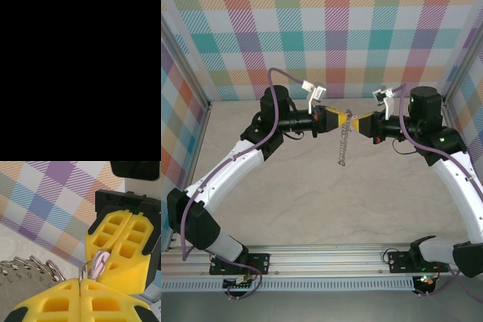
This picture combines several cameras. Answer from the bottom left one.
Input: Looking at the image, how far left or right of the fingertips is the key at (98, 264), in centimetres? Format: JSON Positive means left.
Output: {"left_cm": -1.1}
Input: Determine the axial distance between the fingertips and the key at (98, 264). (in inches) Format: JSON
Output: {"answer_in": 0.6}
